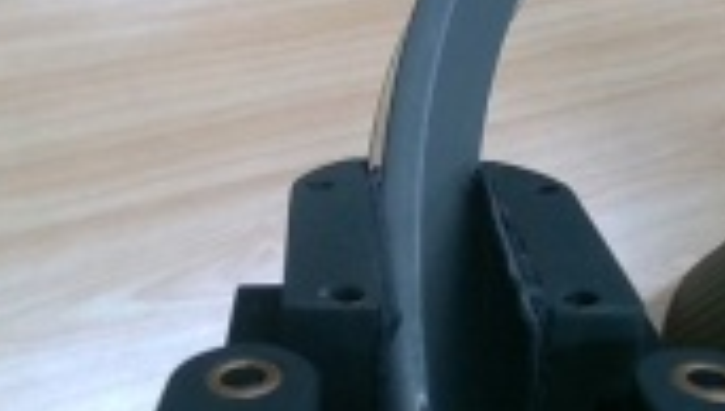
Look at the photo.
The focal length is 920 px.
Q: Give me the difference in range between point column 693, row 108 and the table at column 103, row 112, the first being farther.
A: Approximately 4.8 inches.
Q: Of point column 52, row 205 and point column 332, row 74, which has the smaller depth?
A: Point column 52, row 205.
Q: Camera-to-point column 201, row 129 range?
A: Approximately 17.2 inches.
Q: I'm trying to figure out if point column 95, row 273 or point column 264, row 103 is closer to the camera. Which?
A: Point column 95, row 273.
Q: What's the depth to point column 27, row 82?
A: Approximately 16.5 inches.
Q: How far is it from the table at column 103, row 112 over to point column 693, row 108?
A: Approximately 13.3 inches.
